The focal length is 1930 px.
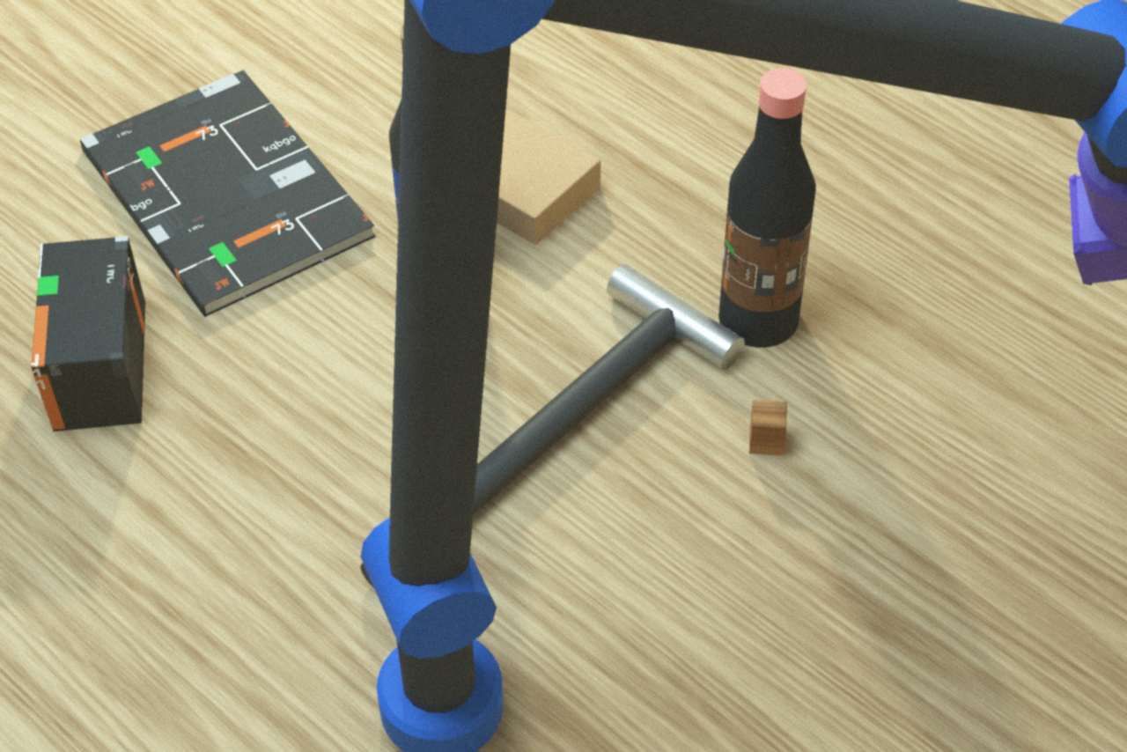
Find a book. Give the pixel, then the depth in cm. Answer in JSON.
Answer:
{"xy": [226, 191], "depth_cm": 150.6}

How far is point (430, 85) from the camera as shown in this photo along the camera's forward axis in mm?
815

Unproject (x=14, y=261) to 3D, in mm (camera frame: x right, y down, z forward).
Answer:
(-421, -88, 1478)

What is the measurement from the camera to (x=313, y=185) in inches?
59.45

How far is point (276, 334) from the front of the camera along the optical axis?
142.9 centimetres

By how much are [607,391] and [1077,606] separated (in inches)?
13.89

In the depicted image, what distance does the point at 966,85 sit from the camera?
3.028 feet

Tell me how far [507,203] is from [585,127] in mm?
134

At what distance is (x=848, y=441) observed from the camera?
1361 millimetres

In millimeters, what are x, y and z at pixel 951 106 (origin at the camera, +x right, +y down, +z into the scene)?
(318, -221, 1581)

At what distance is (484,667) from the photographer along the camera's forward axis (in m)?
1.21

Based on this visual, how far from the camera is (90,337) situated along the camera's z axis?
4.369 feet

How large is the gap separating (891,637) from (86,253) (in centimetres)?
62.6

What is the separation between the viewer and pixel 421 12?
0.76 metres

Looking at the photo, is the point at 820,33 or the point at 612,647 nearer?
the point at 820,33

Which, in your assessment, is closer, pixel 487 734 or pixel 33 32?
pixel 487 734

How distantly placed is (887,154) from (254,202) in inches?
19.84

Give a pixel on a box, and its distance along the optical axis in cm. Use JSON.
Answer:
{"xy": [89, 334], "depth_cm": 133.4}
